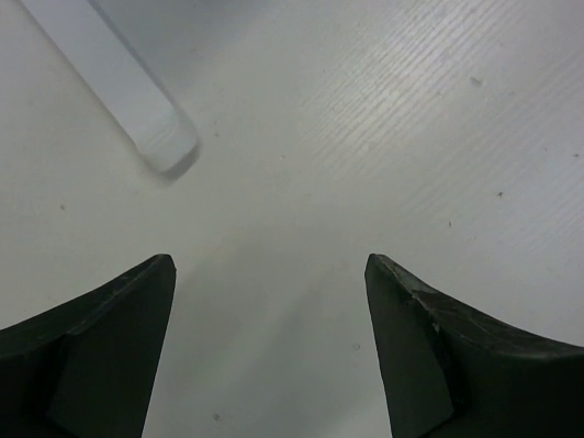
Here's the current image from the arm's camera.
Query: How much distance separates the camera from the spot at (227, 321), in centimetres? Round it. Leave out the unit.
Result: 25
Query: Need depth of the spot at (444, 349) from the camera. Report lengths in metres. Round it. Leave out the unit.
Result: 0.08
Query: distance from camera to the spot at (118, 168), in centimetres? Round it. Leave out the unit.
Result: 24
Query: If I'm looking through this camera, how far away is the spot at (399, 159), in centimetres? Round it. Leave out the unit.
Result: 23
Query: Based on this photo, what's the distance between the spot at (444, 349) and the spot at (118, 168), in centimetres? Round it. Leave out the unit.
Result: 22
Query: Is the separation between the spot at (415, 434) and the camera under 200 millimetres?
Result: yes
